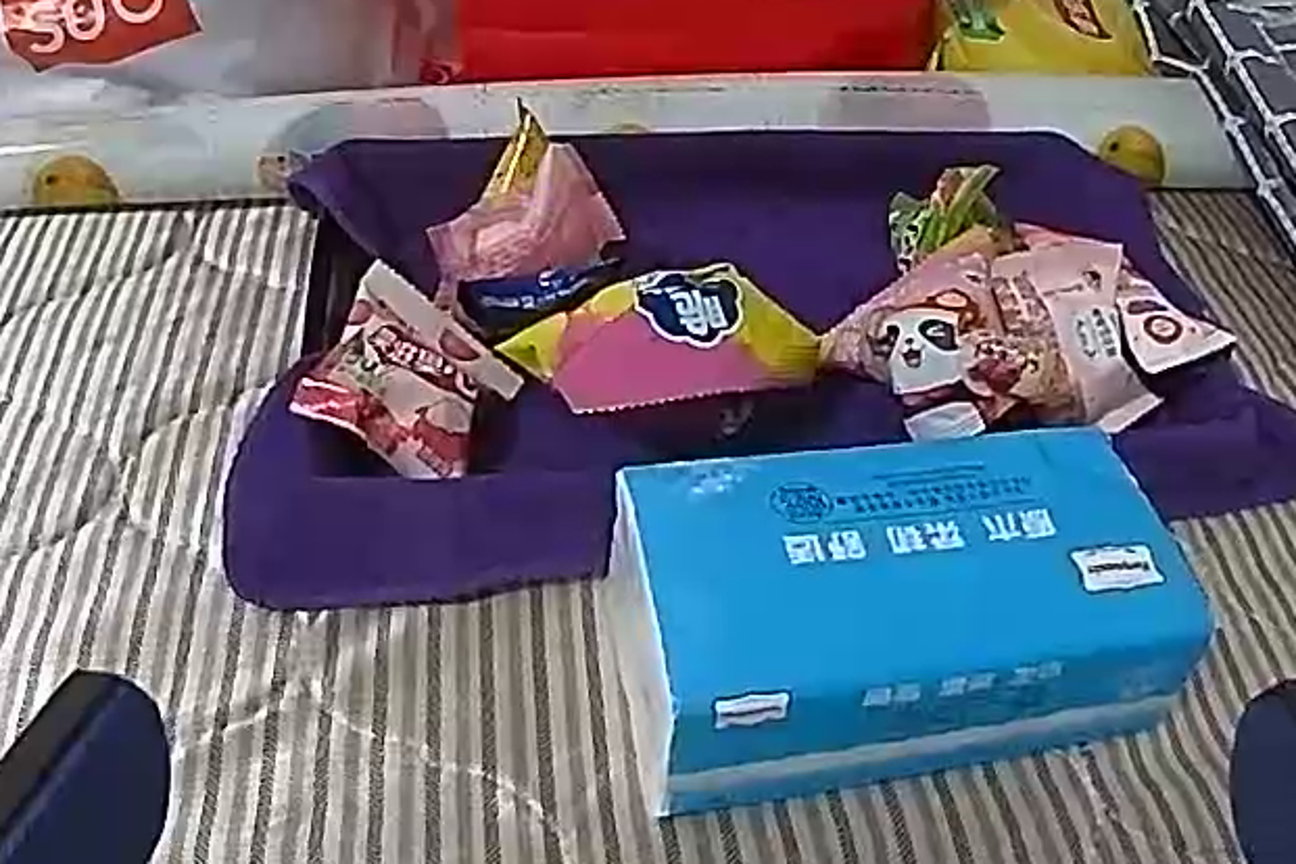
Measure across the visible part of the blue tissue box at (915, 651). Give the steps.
Real size ≈ 9.5 cm
Edges: (880, 444), (935, 769)
Size in pixels = sqrt((935 - 880)^2 + (769 - 444)^2) = 330 px
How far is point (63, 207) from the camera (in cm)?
53.7
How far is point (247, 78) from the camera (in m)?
0.545
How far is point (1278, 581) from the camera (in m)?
0.423
